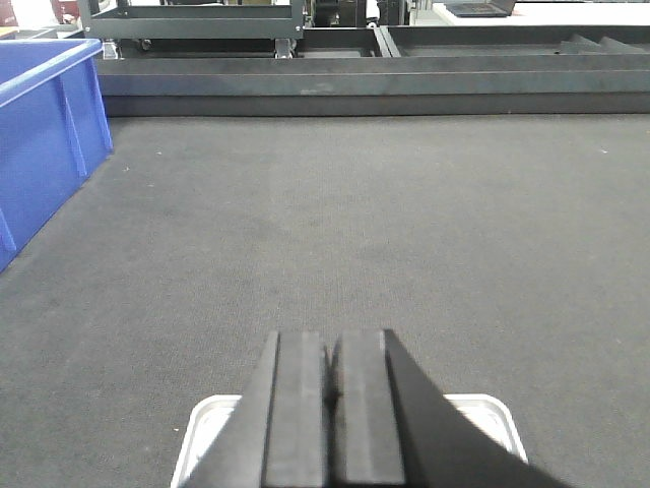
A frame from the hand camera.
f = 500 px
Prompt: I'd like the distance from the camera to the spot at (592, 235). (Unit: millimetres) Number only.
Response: 587

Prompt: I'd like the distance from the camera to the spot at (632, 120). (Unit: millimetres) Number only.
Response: 893

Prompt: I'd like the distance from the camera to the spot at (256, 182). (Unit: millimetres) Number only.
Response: 718

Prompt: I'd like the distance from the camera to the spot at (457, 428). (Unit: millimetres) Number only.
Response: 74

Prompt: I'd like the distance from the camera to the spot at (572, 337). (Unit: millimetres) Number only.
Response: 448

